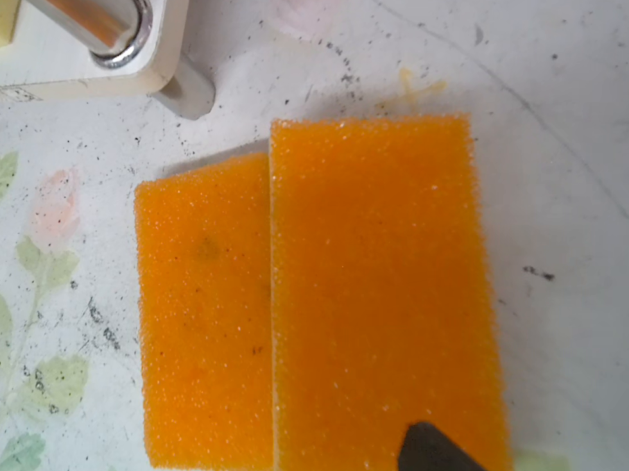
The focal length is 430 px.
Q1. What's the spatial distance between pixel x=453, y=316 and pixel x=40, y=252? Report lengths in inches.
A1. 8.5 in or so.

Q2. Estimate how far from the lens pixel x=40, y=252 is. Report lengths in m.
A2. Close to 0.227 m.

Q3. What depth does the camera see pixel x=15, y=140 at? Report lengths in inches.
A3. 9.7 in, roughly.

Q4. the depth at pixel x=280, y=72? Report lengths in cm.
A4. Estimated at 20.6 cm.

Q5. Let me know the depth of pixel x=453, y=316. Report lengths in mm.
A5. It's about 154 mm away.

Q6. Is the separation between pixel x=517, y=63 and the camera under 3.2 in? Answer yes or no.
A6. no

